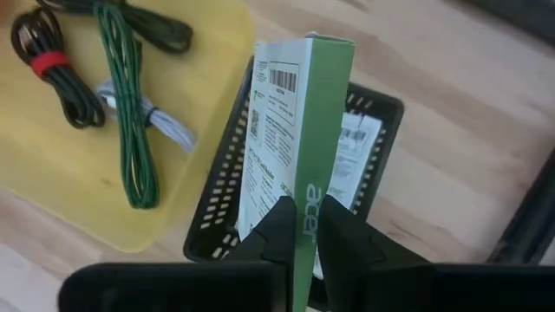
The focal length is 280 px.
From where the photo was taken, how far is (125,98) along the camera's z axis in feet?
0.77

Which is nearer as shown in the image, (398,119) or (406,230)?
(398,119)

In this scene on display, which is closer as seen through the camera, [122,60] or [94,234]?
[122,60]

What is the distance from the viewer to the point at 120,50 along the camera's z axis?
23.6cm

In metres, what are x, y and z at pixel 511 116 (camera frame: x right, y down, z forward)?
(0.202, -0.036, 0.242)

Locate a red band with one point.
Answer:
(48, 61)

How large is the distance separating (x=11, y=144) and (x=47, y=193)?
60mm

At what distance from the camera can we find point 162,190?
25.8 cm

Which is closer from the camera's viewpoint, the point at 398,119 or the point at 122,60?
the point at 398,119

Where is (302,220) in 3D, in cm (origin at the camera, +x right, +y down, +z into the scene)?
(0.8, 2.2, 9.9)

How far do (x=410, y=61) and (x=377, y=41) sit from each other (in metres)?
0.03

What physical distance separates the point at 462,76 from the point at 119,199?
0.33m

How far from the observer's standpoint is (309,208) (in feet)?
0.32

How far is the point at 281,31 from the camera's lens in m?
0.26

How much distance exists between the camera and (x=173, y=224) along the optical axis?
0.26m

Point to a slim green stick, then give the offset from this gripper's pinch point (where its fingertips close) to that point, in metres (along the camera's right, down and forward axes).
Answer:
(126, 130), offset (-0.138, -0.042, 0.124)

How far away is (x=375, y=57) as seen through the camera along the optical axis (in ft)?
0.82

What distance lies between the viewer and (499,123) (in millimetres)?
242

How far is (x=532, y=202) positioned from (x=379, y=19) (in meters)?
0.20
